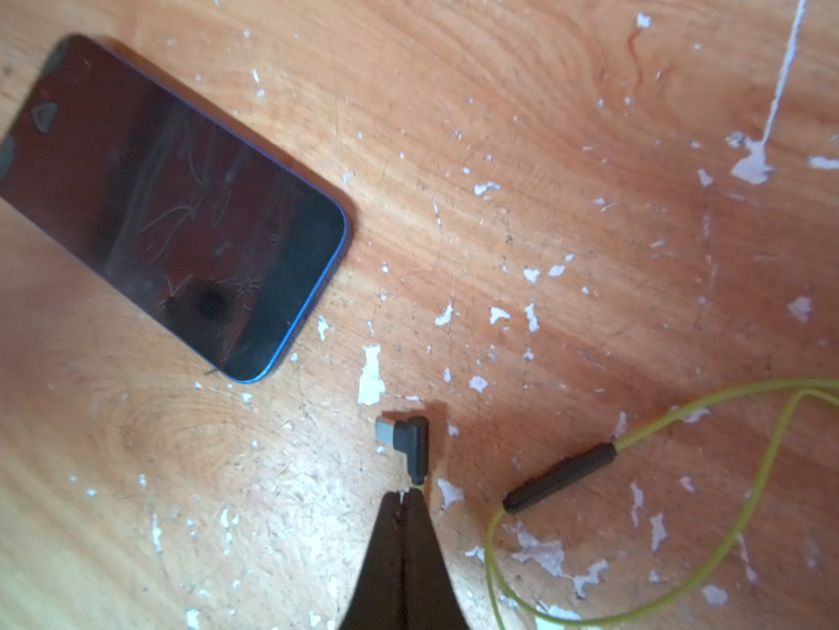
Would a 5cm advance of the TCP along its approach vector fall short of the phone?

yes

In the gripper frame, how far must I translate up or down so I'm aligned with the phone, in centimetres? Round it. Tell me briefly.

I'd say 6cm up.

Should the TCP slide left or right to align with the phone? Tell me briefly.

For the phone, it's left.

